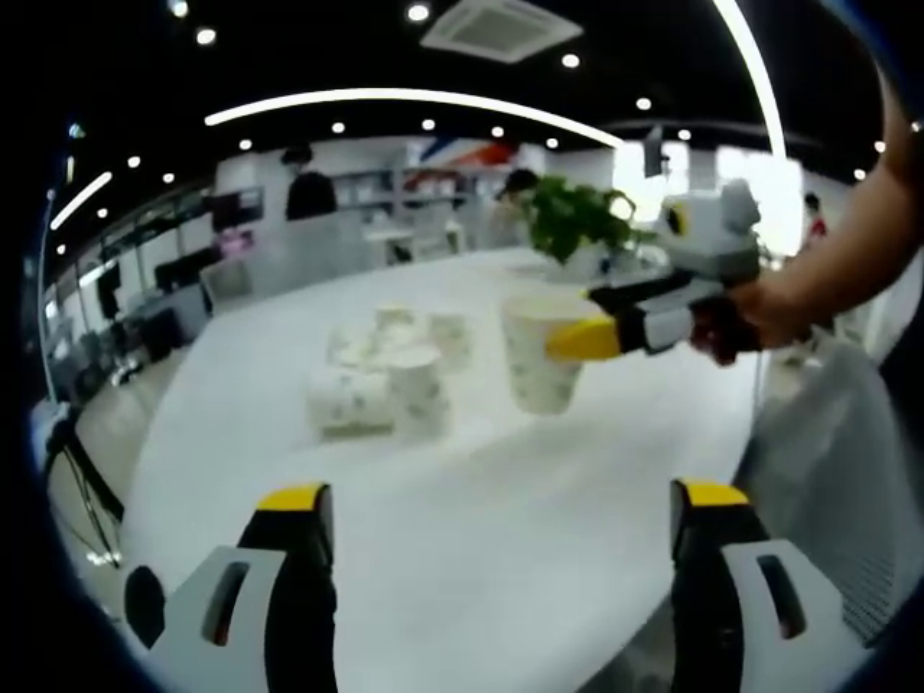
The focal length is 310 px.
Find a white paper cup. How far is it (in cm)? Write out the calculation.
Location: (451, 335)
Opposite edges: (432, 342), (471, 342)
Span in pixels = 471 − 432 = 39 px
Actual span ≈ 5.0 cm
Distance from the camera = focal length × actual span / span in pixels = 310 × 5.0 / 39 = 39.7 cm
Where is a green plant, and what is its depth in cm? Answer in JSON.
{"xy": [566, 215], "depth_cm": 69.7}
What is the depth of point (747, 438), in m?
0.255
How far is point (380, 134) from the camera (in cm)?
386.1
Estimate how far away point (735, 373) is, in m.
0.379
